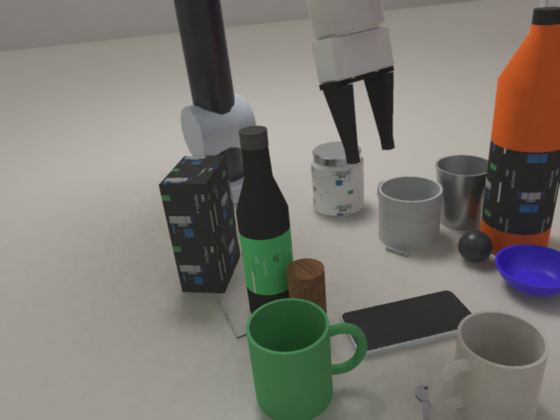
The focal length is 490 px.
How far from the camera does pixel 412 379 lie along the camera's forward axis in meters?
0.490

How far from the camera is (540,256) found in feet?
2.052

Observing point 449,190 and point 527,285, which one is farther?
point 449,190

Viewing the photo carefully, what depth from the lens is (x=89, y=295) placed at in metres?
0.669

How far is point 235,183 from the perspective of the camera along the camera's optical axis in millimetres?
880

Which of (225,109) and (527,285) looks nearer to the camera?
(527,285)

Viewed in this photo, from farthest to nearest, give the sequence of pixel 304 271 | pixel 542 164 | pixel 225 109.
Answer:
1. pixel 225 109
2. pixel 542 164
3. pixel 304 271

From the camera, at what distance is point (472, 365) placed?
1.356 ft

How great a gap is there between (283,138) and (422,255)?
0.586m

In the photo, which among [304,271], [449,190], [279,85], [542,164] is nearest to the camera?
[304,271]

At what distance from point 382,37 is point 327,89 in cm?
7.8

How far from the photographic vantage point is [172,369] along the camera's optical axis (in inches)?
20.94

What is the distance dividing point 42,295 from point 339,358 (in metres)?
0.427

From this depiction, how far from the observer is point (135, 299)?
25.62 inches

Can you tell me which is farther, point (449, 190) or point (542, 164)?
point (449, 190)

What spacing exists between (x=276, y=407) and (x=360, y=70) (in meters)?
0.337

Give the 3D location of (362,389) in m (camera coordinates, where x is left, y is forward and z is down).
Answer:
(-0.082, 0.485, 0.179)

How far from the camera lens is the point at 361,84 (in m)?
1.596

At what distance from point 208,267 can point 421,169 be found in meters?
0.510

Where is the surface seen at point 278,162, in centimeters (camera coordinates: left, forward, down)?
(0.2, 104.8, -10.3)

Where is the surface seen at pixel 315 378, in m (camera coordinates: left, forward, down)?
(-0.032, 0.439, 0.152)

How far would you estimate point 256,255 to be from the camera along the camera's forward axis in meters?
0.546

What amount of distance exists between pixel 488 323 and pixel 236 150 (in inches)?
21.16
